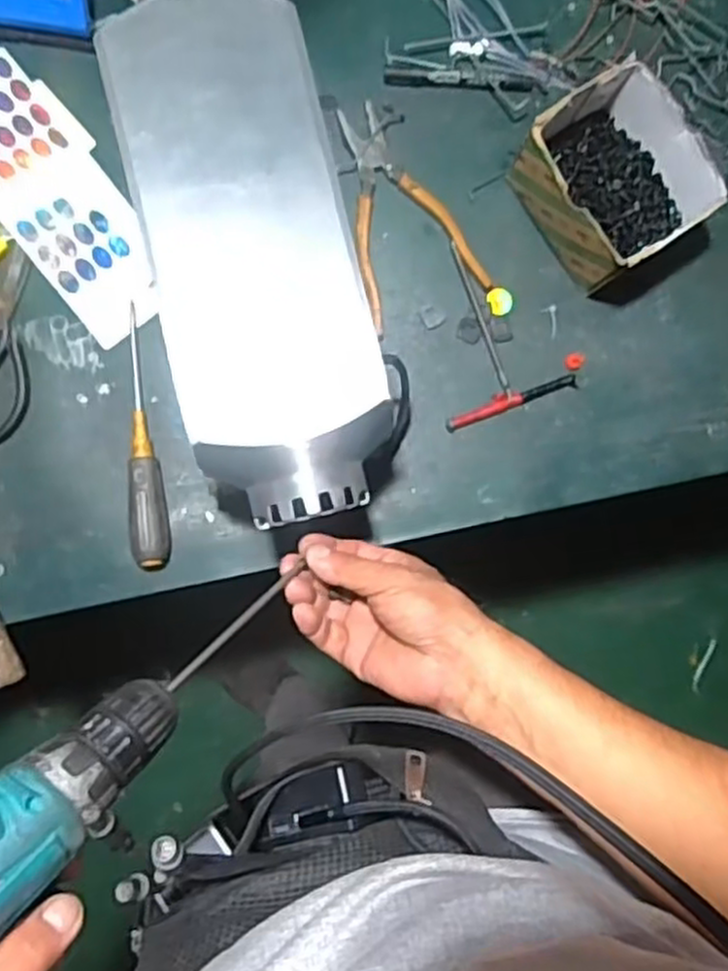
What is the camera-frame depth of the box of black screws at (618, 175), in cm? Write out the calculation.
Opposite edges: (534, 223), (689, 121)
Physical span across the line of sight ≈ 16.0 cm
Span in the image = √((689 − 534)² + (223 − 121)²) = 186 px
Focal length ≈ 750 px
Depth = focal length × physical span / span in the image = 750 × 16.0 / 186 = 64.5 cm
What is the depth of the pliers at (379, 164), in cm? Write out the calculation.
Opposite edges: (338, 109), (504, 316)
Physical span across the line of sight ≈ 23.7 cm
Span in the image = √((504 − 338)² + (316 − 109)²) = 265 px
Depth = focal length × physical span / span in the image = 750 × 23.7 / 265 = 67.1 cm
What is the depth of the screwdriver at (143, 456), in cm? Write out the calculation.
Opposite edges: (130, 307), (155, 571)
Physical span across the line of sight ≈ 22.6 cm
Span in the image = √((155 − 130)² + (571 − 307)²) = 265 px
Depth = focal length × physical span / span in the image = 750 × 22.6 / 265 = 64.0 cm
